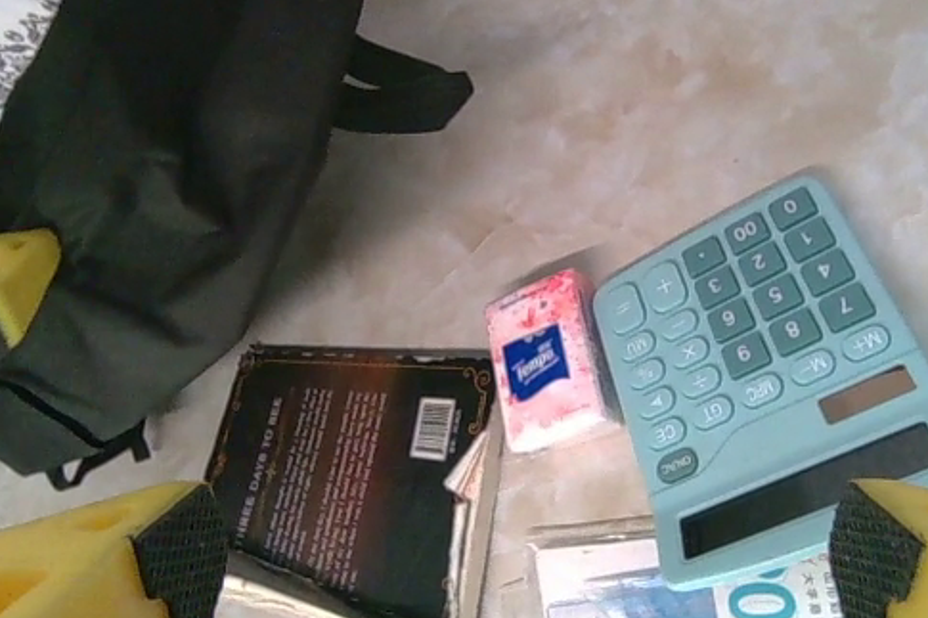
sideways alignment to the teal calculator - Right by 9.8 centimetres.
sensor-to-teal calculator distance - 29.4 centimetres.
